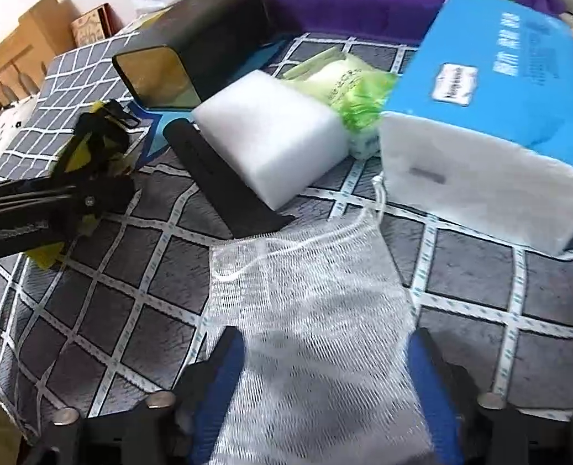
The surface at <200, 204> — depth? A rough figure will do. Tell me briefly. The range from the camera to the surface at <200, 204> is 18 cm.
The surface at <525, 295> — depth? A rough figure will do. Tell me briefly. The range from the camera to the surface at <525, 295> is 11 cm.
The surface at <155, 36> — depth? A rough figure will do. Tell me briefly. The range from the camera to the surface at <155, 36> is 21 cm.
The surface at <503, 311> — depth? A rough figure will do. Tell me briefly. The range from the camera to the surface at <503, 311> is 11 cm.
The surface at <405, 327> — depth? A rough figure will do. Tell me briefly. The range from the camera to the surface at <405, 327> is 12 cm.
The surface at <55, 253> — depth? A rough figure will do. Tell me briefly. The range from the camera to the surface at <55, 253> is 18 cm.
